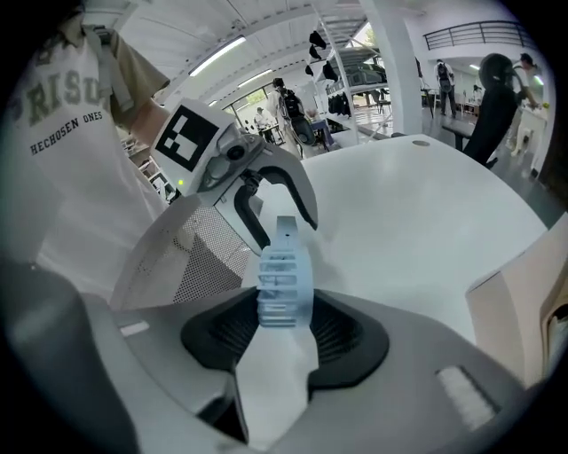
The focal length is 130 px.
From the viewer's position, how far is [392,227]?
0.549ft

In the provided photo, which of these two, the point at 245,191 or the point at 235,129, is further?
the point at 245,191

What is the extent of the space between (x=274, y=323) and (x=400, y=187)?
29.2 centimetres

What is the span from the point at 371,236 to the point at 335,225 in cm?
5.8

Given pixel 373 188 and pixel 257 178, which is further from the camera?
pixel 373 188

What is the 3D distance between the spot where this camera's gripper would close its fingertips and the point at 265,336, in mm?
86

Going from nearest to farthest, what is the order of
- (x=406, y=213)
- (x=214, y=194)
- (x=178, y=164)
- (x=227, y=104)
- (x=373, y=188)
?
(x=178, y=164)
(x=214, y=194)
(x=406, y=213)
(x=373, y=188)
(x=227, y=104)

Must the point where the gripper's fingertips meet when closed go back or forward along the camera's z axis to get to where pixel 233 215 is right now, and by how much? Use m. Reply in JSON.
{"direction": "forward", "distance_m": 0.037}

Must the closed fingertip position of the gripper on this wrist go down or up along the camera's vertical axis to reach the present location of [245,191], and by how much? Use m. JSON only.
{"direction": "up", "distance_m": 0.090}

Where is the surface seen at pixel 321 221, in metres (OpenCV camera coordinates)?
(0.060, -0.003, 0.228)

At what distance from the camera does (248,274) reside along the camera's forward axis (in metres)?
0.197

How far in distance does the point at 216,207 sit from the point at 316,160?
1.189 feet

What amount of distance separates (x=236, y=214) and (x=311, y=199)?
86 millimetres

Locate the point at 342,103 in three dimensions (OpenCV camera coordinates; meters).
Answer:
(0.601, -1.315, 1.112)

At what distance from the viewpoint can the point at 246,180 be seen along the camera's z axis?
142 millimetres

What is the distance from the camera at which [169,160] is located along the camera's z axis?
3.90 inches

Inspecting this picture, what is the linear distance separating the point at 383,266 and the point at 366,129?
10.621 ft

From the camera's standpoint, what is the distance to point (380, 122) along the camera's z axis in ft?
3.534

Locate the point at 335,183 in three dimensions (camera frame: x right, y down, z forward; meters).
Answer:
(0.108, -0.087, 0.282)

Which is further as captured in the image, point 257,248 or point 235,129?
point 257,248

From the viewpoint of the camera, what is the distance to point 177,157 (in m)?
0.100

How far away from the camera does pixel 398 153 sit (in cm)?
27.6

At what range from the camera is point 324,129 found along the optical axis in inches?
74.61

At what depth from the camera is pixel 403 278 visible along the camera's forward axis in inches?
4.70

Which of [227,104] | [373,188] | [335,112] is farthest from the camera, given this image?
[227,104]

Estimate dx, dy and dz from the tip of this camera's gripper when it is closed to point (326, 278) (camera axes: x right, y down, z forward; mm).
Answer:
(57, 18, 53)

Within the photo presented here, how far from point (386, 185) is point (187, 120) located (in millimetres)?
319
